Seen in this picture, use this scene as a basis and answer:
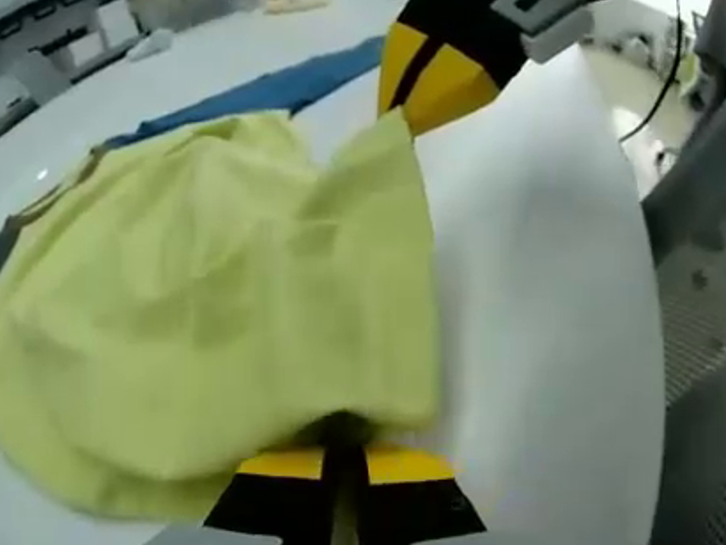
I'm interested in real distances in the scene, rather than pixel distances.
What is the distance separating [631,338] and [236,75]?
506 mm

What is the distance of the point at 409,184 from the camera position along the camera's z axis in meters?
0.13

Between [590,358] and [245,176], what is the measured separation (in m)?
0.19

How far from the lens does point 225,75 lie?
44.0 centimetres

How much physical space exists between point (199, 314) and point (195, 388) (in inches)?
1.15

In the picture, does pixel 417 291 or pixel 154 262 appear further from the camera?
pixel 154 262

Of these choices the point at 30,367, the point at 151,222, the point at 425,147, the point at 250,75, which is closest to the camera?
the point at 30,367

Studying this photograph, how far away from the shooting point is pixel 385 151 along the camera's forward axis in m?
0.14

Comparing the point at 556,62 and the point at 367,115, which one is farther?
the point at 556,62

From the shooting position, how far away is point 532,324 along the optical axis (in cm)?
15.1

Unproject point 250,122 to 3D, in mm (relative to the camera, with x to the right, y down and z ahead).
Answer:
(-90, -122, 279)

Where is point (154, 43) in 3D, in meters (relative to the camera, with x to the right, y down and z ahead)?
(-0.521, -0.584, 0.716)

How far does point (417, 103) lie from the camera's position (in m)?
0.14

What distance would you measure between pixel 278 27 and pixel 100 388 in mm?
817

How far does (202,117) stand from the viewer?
327mm

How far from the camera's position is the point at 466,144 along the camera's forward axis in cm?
25.8

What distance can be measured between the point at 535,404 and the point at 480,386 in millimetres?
23

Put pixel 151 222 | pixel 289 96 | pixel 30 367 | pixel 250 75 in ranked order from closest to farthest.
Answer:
pixel 30 367
pixel 151 222
pixel 289 96
pixel 250 75

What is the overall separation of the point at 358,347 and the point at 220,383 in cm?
5.0

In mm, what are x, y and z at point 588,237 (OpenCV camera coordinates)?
(128, -19, 186)

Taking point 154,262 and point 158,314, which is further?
point 154,262

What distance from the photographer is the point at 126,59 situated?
74.5 cm

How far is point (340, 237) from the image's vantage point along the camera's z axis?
12.7 cm
